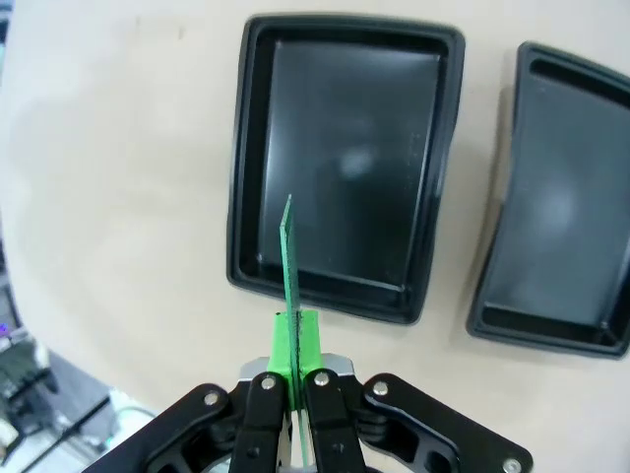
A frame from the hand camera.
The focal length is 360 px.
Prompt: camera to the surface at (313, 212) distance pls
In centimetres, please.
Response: 25.4 cm.

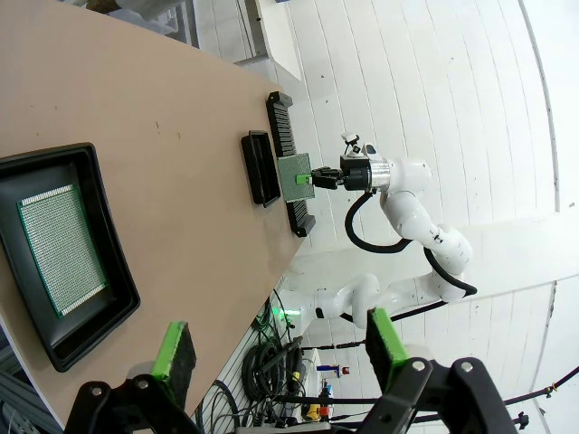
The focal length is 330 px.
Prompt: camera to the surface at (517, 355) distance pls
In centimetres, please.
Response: 212.0 cm.

